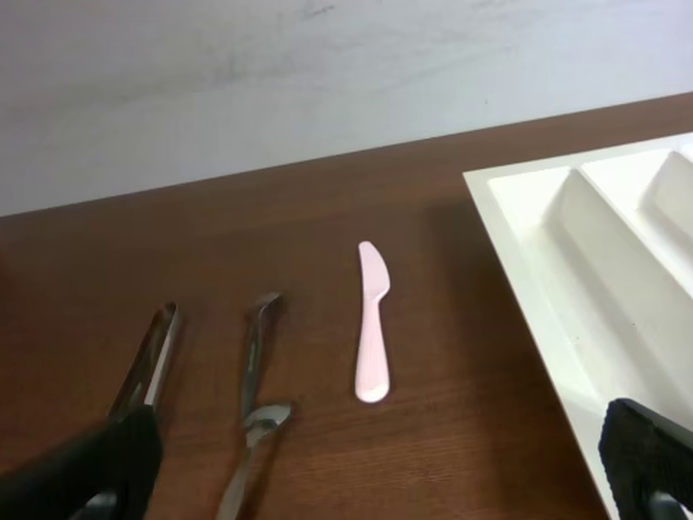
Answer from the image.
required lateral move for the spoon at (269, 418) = left
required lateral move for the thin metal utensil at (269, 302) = left
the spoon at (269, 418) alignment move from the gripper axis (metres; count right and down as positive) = -0.072, 0.144
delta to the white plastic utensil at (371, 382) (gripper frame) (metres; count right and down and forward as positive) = -0.008, 0.131, 0.166
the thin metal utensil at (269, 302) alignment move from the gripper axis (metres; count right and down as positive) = -0.095, 0.127
